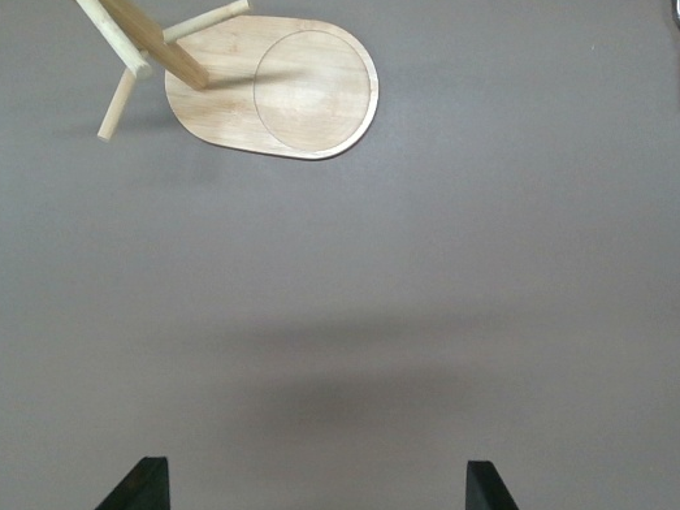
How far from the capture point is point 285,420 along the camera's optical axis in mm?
562

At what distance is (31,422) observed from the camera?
0.57 meters

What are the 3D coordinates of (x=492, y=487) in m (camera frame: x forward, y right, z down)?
(0.127, 0.039, 0.060)

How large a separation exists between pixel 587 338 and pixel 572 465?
0.15m

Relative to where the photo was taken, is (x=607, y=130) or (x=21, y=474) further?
(x=21, y=474)

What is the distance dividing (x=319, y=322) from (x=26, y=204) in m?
0.34

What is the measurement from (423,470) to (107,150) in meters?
0.49

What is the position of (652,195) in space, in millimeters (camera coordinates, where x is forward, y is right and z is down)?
(524, 329, -62)

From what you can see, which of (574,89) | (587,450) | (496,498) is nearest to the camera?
(496,498)

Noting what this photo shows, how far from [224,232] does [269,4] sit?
0.776 ft

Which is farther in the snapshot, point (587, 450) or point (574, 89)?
point (587, 450)

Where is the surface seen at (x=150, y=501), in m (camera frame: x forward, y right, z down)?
(0.134, -0.052, 0.067)

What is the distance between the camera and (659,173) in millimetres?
521

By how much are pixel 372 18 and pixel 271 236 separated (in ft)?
0.80

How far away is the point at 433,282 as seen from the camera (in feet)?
1.78

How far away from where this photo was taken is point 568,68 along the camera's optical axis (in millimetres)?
516

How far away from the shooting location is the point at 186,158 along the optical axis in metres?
0.54

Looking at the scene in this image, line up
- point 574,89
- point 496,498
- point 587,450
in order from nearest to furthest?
point 496,498 → point 574,89 → point 587,450

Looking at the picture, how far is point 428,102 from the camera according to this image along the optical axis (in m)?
0.53

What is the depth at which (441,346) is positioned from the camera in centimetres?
54.7

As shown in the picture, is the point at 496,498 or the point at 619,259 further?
the point at 619,259

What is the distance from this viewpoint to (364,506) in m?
0.57

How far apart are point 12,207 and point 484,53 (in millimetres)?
525
